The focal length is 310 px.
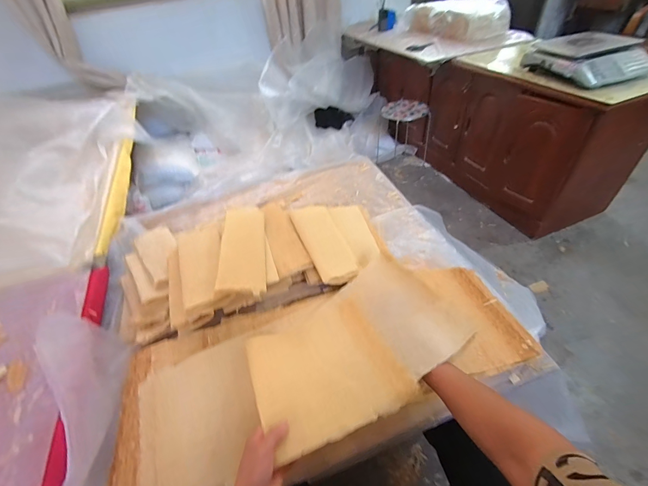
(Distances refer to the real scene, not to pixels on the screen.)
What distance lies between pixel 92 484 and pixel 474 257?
0.968 meters

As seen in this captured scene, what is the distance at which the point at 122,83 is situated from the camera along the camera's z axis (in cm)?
169.7

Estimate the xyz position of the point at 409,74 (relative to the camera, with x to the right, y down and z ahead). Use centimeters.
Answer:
(53.8, -105.3, 193.7)

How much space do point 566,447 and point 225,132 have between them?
2.170 m

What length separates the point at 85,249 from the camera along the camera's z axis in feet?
2.716

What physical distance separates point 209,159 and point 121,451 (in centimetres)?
181.7

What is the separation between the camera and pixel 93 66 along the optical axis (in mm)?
1776

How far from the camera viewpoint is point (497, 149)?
5.086 ft

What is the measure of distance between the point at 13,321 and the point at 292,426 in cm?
68.4

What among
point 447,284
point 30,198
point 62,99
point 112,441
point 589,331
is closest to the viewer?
point 112,441

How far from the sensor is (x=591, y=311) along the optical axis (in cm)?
122.3

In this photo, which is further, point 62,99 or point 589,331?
point 62,99

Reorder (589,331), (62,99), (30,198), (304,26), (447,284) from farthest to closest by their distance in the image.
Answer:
(304,26)
(62,99)
(589,331)
(30,198)
(447,284)

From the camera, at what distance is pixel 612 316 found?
120.4cm

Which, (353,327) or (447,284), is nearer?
(353,327)

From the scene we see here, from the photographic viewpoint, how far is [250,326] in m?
0.697

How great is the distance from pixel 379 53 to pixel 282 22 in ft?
2.169

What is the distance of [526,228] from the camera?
5.074 ft

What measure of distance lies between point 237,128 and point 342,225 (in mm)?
1537

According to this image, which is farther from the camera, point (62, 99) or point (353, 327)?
point (62, 99)

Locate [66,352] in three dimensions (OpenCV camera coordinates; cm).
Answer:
(-46.2, 19.6, 55.3)

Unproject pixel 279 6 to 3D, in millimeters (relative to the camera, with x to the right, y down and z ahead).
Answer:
(-278, -1480, 1938)

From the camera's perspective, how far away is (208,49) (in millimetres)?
2093
